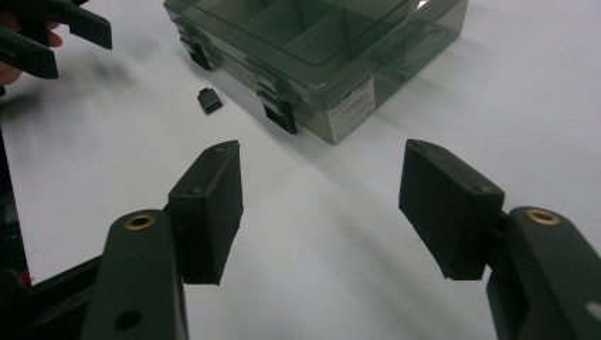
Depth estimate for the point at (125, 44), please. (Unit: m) 0.339 m.
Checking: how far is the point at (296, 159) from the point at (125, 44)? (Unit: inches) 11.0 in.
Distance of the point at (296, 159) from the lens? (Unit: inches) 7.3 in.
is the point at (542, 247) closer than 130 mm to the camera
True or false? True.
